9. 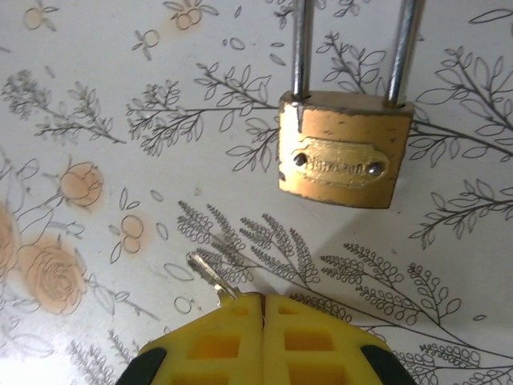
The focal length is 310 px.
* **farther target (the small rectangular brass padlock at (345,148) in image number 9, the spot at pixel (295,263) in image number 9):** The spot at pixel (295,263) in image number 9.
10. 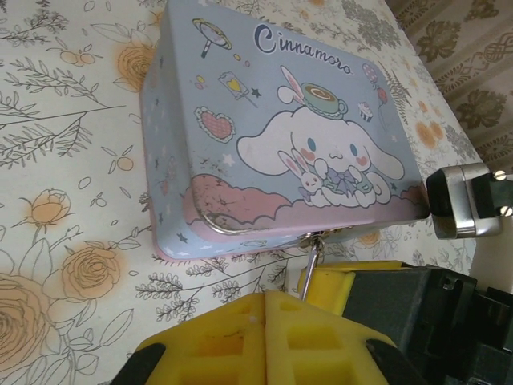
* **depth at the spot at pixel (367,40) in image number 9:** 8.7 cm.
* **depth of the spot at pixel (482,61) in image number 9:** 8.0 cm.
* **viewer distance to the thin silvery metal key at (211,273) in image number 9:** 10.3 cm.
